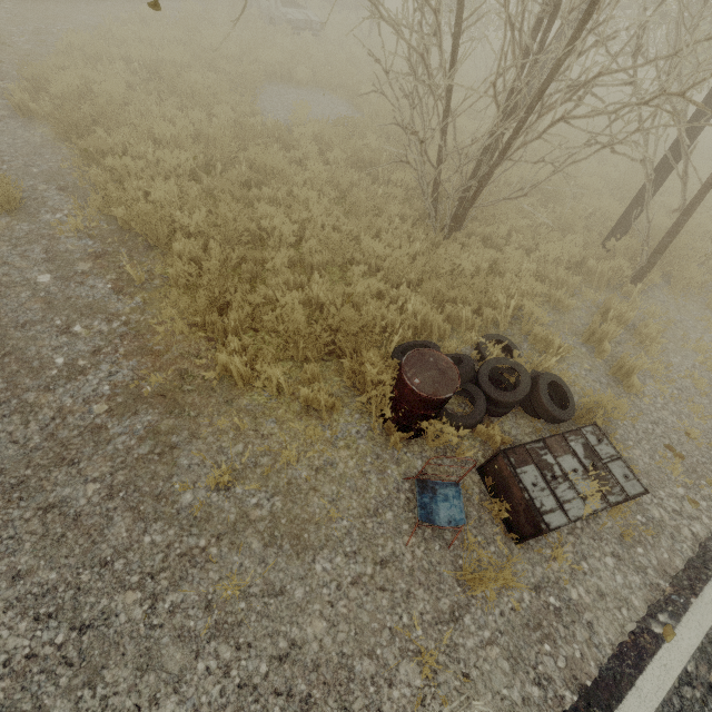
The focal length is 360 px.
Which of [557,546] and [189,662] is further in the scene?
[557,546]

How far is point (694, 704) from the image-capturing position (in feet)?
8.96

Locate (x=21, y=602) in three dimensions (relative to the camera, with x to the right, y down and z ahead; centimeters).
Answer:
(-238, 176, 254)

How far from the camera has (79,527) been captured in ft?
9.42

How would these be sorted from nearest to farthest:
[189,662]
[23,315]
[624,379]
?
[189,662]
[23,315]
[624,379]

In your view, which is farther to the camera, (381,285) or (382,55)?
(382,55)

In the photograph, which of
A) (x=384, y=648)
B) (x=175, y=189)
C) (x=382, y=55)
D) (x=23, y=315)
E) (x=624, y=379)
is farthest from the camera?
(x=382, y=55)

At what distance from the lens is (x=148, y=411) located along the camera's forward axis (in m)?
3.71

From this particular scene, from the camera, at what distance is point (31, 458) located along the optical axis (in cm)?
323

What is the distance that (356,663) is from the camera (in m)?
2.66

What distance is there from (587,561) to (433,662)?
6.06 ft

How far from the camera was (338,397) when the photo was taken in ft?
12.8

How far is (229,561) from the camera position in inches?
114

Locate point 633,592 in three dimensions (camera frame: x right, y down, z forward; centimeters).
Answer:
(257, 219, 329)

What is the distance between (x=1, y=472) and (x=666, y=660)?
5.83 metres

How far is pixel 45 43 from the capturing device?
9.16 metres

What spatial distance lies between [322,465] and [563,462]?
2345 mm

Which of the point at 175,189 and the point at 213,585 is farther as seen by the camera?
the point at 175,189

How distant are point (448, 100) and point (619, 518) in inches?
221

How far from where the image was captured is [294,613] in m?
2.77

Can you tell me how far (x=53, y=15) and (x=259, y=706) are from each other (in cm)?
1712

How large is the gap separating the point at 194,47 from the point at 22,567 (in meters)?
12.3

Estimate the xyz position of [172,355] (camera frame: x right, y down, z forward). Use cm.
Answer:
(-217, -1, 421)
